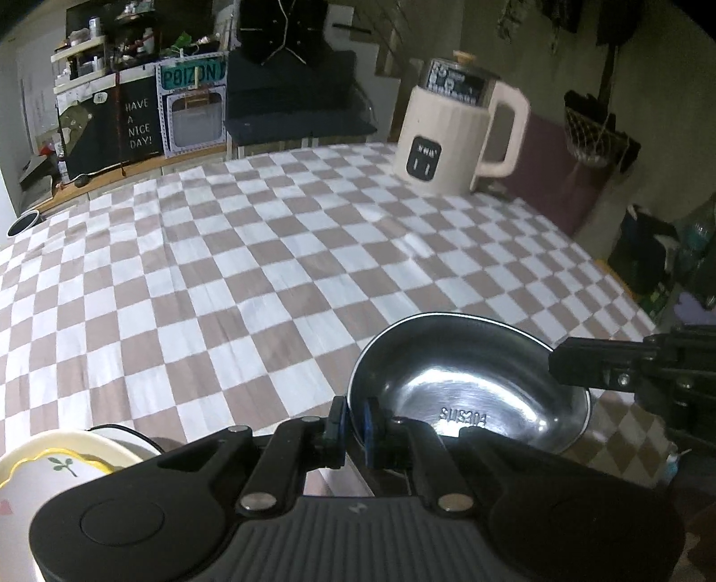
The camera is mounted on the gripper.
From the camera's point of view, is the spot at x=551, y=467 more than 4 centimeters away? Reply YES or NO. YES
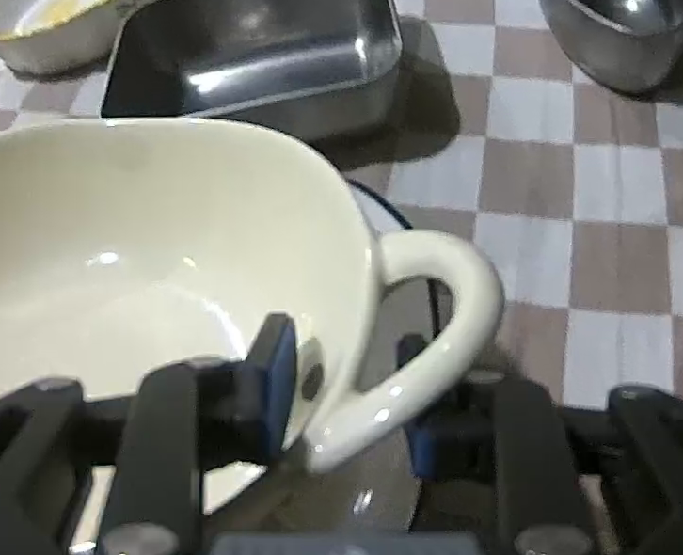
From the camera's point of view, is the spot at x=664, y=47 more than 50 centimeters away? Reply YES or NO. NO
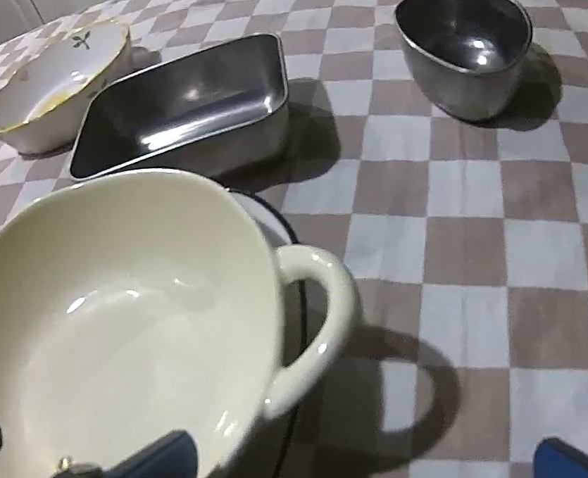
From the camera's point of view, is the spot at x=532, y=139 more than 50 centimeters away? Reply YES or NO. NO
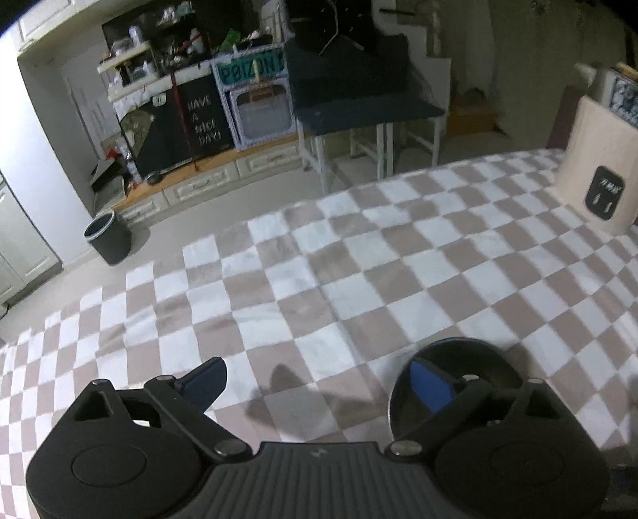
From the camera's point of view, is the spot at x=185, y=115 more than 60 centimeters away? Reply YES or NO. YES
